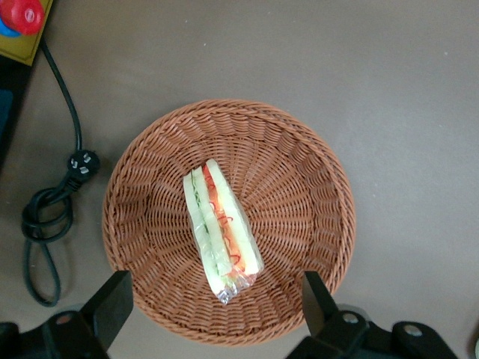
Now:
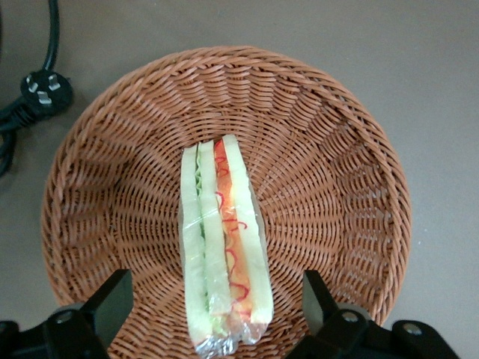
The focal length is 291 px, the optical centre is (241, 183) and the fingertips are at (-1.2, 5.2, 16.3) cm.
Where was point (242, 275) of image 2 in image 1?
[234, 248]
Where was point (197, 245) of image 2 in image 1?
[204, 238]
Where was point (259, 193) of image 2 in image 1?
[243, 192]
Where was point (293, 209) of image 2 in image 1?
[270, 197]
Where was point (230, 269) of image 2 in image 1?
[228, 248]
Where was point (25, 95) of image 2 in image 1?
[71, 171]
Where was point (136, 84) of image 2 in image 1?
[140, 146]
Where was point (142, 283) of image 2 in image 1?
[182, 275]
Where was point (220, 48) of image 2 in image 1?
[186, 106]
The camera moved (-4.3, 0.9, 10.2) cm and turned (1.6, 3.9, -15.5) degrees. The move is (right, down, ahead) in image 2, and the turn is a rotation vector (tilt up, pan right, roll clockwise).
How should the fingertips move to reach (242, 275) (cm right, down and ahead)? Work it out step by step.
In image 1: (234, 248)
Lens distortion: small
Corrected for the turn = (234, 248) rotated by (-1.6, -3.9, 15.5) degrees = (196, 250)
Shift in x = 196 - 242 = -46 px
Pixels from centre = 196 - 241 = -45 px
Depth = (focal length * move right - pixels from centre * move ahead) / shift = (291 * (-4.3) - (-45) * 10.2) / (-46) = (-1251.3 - (-459)) / (-46) = -792.3 / (-46) = 17.2 cm
Right of the camera = (x - centre x) * depth / focal length = (242 - 241) * 17.2 / 291 = 0.1 cm
Down from the camera = (y - centre y) * depth / focal length = (275 - 183) * 17.2 / 291 = 5.4 cm
Offset = (right, down, depth) - fingertips = (0.1, 5.4, 17.2) - (-1.2, 5.2, 16.3) = (1.3, 0.2, 0.9) cm
Between the fingers? maybe
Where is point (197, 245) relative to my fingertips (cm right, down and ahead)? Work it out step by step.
In image 1: (204, 238)
Lens distortion: small
Corrected for the turn = (204, 238) rotated by (-1.6, -3.9, 15.5) degrees = (169, 232)
Shift in x = 169 - 197 = -28 px
Pixels from centre = 169 - 241 = -72 px
Depth = (focal length * move right - pixels from centre * move ahead) / shift = (291 * (-4.3) - (-72) * 10.2) / (-28) = (-1251.3 - (-734.4)) / (-28) = -516.9 / (-28) = 18.5 cm
Right of the camera = (x - centre x) * depth / focal length = (197 - 241) * 18.5 / 291 = -2.8 cm
Down from the camera = (y - centre y) * depth / focal length = (245 - 183) * 18.5 / 291 = 3.9 cm
Offset = (right, down, depth) - fingertips = (-2.8, 3.9, 18.5) - (-1.2, 5.2, 16.3) = (-1.6, -1.3, 2.2) cm
Between the fingers? no
